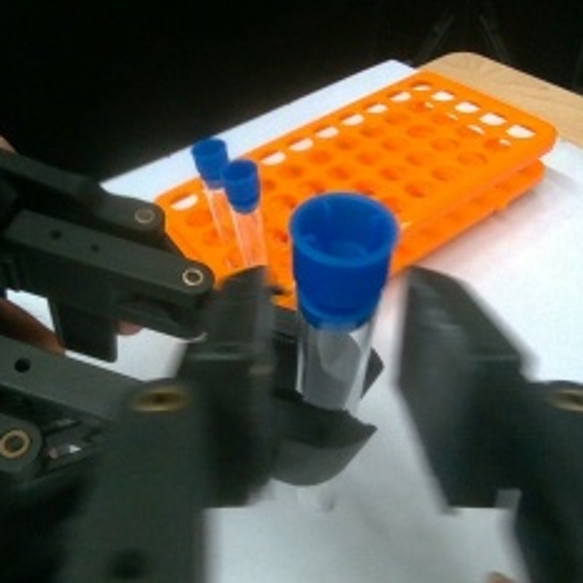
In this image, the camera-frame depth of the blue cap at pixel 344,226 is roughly 7.0 centimeters.
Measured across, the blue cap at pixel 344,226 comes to 1.1 centimeters.
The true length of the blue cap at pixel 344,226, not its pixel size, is 1.8 centimeters.
